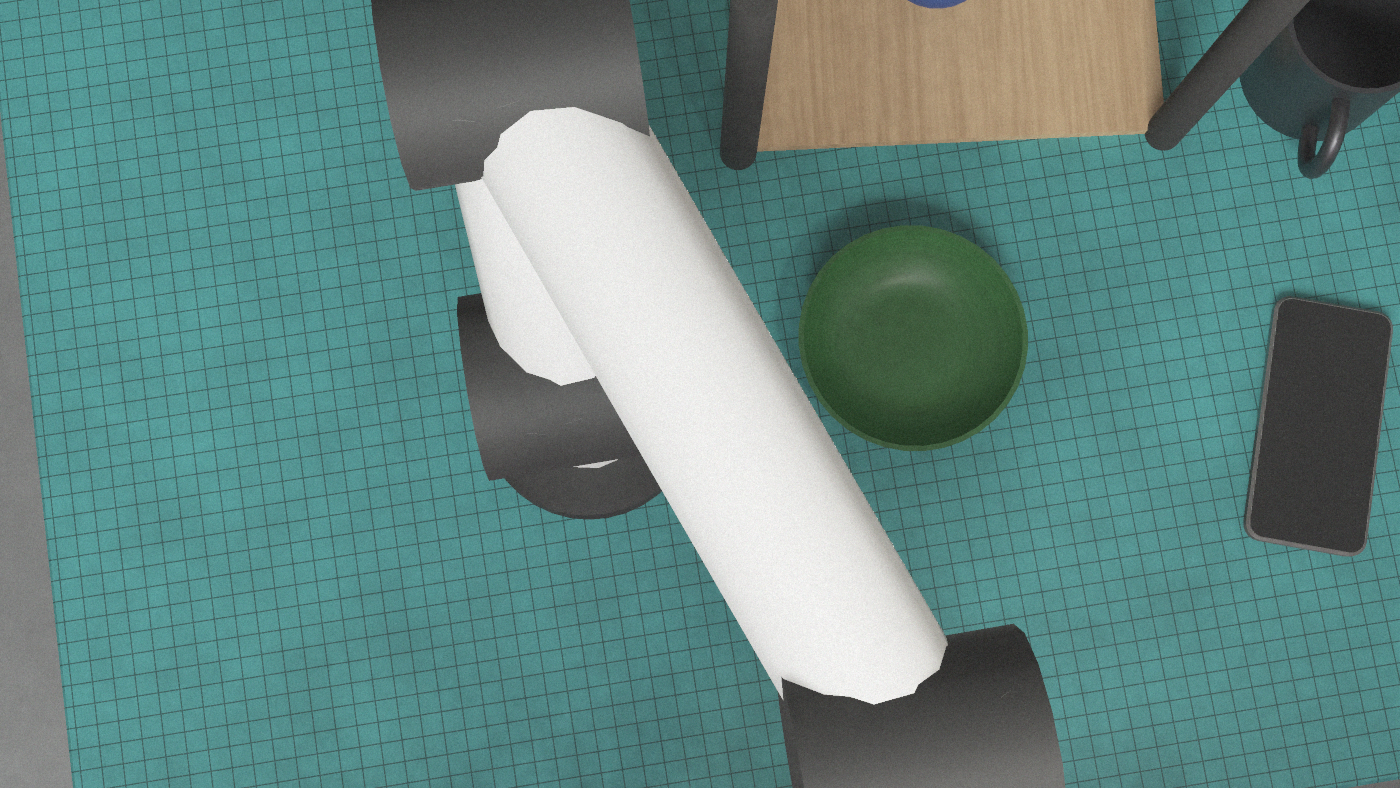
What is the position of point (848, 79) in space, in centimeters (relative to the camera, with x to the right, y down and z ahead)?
(8.7, -18.4, 107.8)

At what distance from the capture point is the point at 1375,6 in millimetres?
1061

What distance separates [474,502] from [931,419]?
0.263 m

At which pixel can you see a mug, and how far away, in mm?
[1342, 54], 1087 mm

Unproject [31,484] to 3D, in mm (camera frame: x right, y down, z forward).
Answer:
(-625, 85, 1725)

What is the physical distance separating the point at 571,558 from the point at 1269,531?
15.49 inches

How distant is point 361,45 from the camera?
108.7 centimetres

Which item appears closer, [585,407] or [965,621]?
[585,407]

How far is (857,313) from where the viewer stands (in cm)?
106.1

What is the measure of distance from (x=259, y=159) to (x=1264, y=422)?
59.8 cm

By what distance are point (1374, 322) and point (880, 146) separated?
0.986 feet

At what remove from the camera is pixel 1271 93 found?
1.053 m

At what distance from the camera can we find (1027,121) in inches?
42.33

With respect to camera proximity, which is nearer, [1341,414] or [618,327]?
[618,327]

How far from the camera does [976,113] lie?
1076 millimetres

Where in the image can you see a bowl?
(913, 338)

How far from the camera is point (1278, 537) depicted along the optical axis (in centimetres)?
103.9

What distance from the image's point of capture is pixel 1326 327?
1058mm

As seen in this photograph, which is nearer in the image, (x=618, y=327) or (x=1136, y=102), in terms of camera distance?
(x=618, y=327)
